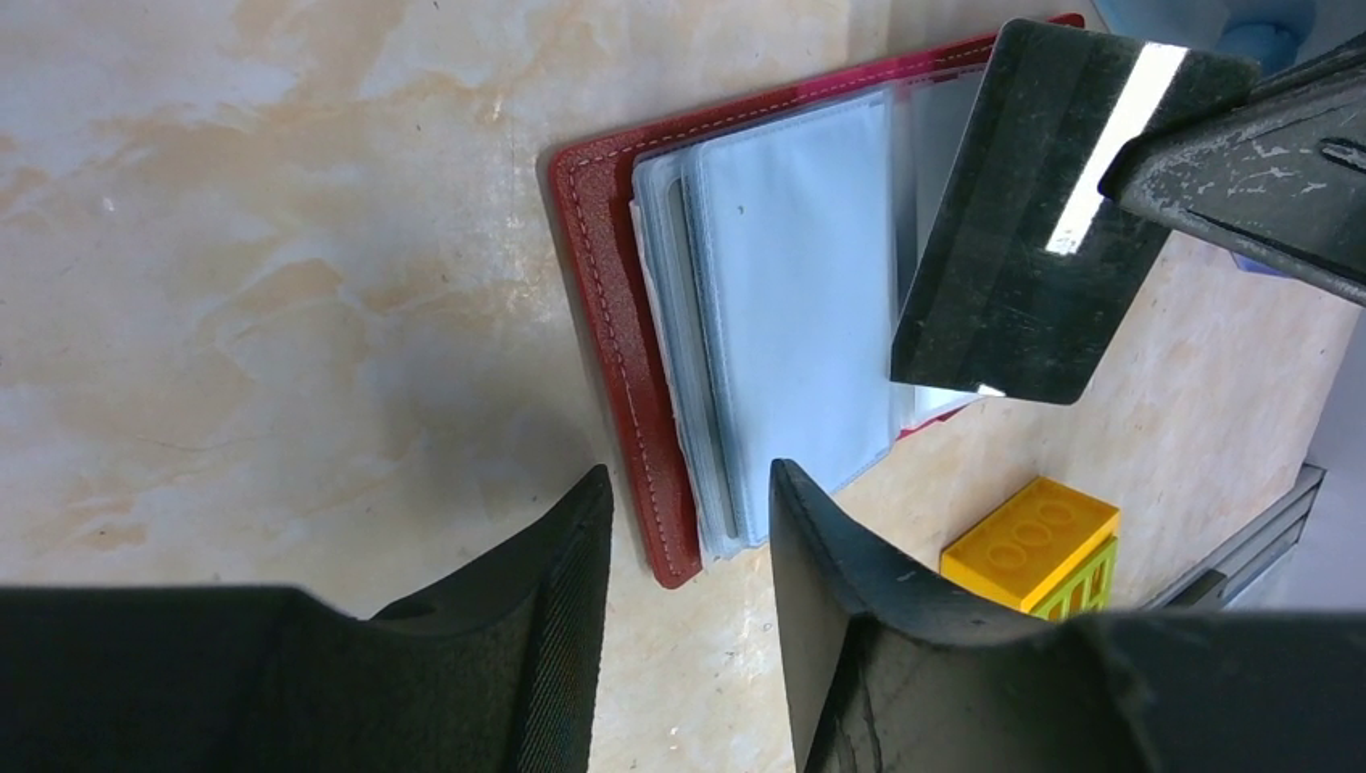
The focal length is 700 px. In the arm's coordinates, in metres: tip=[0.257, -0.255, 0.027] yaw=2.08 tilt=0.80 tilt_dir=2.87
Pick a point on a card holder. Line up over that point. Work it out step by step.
Card holder: pixel (600, 308)
Where the gripper would land: (686, 472)
Gap right in the image ≈ -0.015 m
Gap up in the image ≈ 0.037 m
Image right, in the arm's axes = (cos(yaw), sin(yaw)) = (cos(2.08), sin(2.08)) = (-0.487, 0.873)
Image up, in the arm's axes = (-sin(yaw), cos(yaw)) = (-0.873, -0.487)
Move = gap right · image right + gap up · image up = -0.015 · (-0.487, 0.873) + 0.037 · (-0.873, -0.487) = (-0.025, -0.031) m
Goal = tip + move = (0.257, -0.255) + (-0.025, -0.031) = (0.232, -0.286) m
Distance to move = √((-0.025)² + (-0.031)²) = 0.040 m
Lined up already (within 0.02 m)? 0.040 ≥ 0.02, so no
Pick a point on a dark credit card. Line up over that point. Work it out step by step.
Dark credit card: pixel (1031, 243)
Where the gripper would land: (686, 472)
Gap right in the image ≈ 0.078 m
Gap up in the image ≈ 0.046 m
Image right, in the arm's axes = (cos(yaw), sin(yaw)) = (cos(2.08), sin(2.08)) = (-0.487, 0.873)
Image up, in the arm's axes = (-sin(yaw), cos(yaw)) = (-0.873, -0.487)
Move = gap right · image right + gap up · image up = 0.078 · (-0.487, 0.873) + 0.046 · (-0.873, -0.487) = (-0.078, 0.046) m
Goal = tip + move = (0.257, -0.255) + (-0.078, 0.046) = (0.179, -0.209) m
Distance to move = √((-0.078)² + 0.046²) = 0.091 m
Lined up already (within 0.02 m)? 0.091 ≥ 0.02, so no
